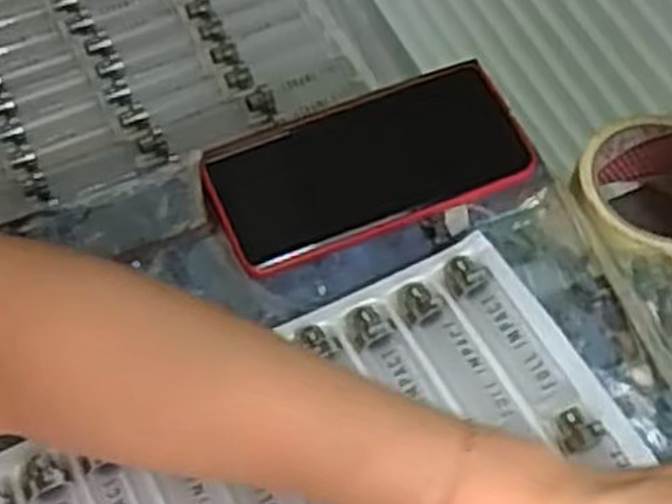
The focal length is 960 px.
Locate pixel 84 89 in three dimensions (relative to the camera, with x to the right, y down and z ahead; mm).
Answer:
(-198, -126, 756)

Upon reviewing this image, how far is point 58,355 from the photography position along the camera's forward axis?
29.0cm

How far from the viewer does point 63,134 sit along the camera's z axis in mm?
722

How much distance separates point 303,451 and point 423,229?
223mm

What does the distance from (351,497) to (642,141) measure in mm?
350

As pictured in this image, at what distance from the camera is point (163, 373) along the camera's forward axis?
0.287m

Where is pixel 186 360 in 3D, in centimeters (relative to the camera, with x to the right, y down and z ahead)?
(-4.5, 3.3, 28.8)

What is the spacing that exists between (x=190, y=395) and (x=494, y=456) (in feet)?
0.308

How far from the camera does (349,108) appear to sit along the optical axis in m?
0.523

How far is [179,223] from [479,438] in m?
0.246

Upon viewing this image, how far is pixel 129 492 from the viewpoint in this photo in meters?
0.395

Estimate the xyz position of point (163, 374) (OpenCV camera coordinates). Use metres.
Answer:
(-0.052, 0.037, 0.287)

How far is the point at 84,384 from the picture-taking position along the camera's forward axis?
0.954ft

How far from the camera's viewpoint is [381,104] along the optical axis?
522 millimetres

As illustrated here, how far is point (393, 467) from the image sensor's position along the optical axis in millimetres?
285

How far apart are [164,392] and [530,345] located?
0.206 meters

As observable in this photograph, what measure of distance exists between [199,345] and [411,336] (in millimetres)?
172

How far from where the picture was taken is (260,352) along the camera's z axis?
0.971ft
